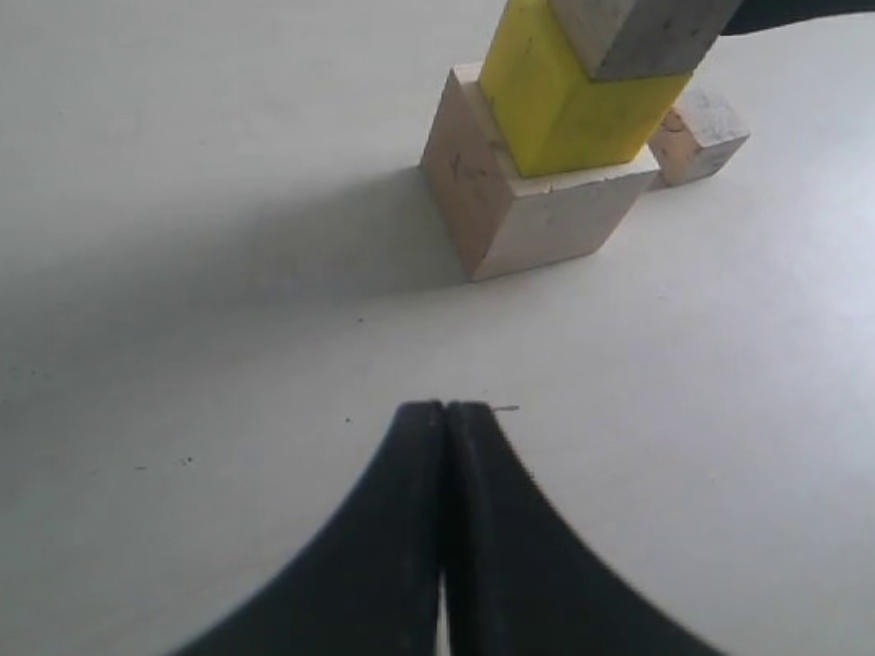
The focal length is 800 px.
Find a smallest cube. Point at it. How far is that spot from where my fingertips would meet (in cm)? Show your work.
Where the fingertips would meet: pixel (454, 462), depth ≈ 12.0 cm
Smallest cube: pixel (701, 134), depth ≈ 45.6 cm
Ahead = object depth - fingertip depth = 45.6 - 12.0 = 33.6 cm
Right of the fingertips ≈ 14.5 cm
Down from the fingertips ≈ -9.7 cm
Total distance = √(ahead² + right² + down²) = √(33.6² + 14.5² + (-9.7)²) = 37.9 cm
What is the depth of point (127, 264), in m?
0.382
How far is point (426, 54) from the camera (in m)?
0.497
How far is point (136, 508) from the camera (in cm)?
32.8
